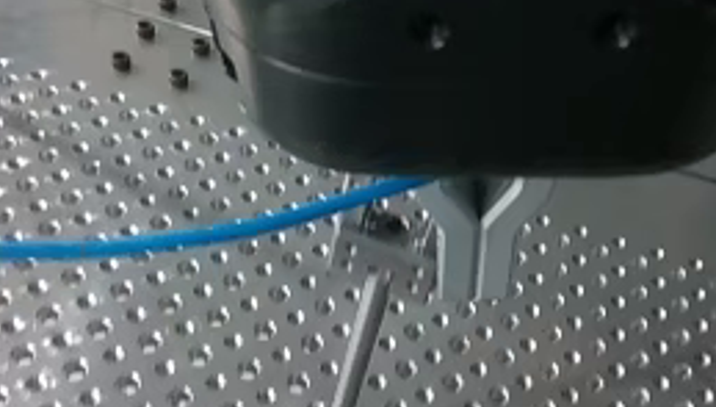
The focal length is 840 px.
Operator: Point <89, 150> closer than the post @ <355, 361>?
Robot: no
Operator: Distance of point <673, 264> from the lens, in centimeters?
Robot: 40.9cm
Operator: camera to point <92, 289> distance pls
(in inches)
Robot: 13.6in
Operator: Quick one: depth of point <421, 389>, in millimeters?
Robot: 336mm
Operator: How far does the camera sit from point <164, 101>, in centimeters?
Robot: 43.1cm
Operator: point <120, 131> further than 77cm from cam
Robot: no
